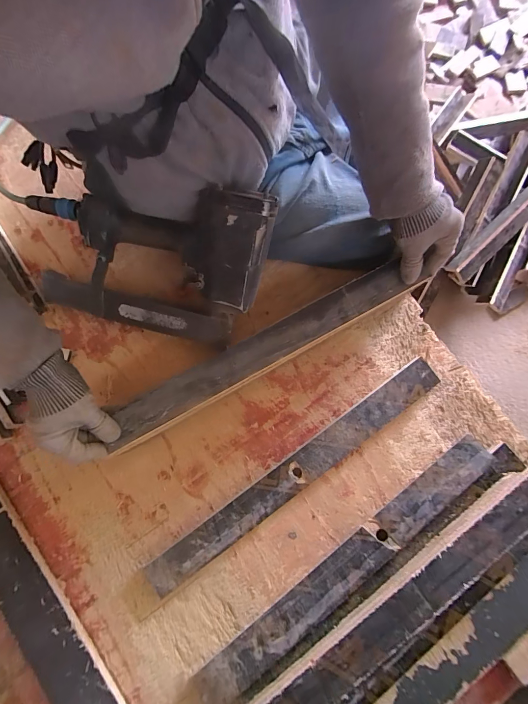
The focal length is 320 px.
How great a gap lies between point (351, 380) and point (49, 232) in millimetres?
557

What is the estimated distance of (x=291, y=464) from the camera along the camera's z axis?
47.2 cm

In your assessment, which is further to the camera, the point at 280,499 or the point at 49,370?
the point at 280,499

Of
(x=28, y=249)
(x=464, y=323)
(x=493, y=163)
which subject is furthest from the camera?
(x=464, y=323)

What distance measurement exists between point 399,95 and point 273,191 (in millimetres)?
173

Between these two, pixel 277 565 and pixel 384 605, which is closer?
pixel 384 605

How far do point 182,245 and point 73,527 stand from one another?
43.7 centimetres

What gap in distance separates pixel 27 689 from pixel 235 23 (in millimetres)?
827

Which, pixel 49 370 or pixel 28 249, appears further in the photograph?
pixel 28 249

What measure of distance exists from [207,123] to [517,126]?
1352 millimetres

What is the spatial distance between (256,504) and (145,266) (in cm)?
41.6

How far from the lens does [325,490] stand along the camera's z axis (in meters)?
0.48

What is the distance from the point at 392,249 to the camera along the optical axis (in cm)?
49.0

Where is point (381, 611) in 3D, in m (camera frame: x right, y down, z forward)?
(0.140, 0.311, 0.387)

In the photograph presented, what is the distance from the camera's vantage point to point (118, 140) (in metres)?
0.33

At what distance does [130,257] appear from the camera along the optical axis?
21.30 inches

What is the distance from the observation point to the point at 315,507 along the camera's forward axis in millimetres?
476

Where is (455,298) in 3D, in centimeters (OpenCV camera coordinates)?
(70.2, -19.5, 118.6)

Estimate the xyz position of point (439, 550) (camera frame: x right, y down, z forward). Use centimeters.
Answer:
(22.1, 24.9, 40.7)

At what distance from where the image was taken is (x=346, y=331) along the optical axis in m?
0.52

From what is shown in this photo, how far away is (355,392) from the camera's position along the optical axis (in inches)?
19.89

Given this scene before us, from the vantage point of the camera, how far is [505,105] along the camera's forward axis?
1.20 meters

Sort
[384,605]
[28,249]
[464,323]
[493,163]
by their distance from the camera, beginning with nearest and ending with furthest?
[384,605] < [28,249] < [493,163] < [464,323]
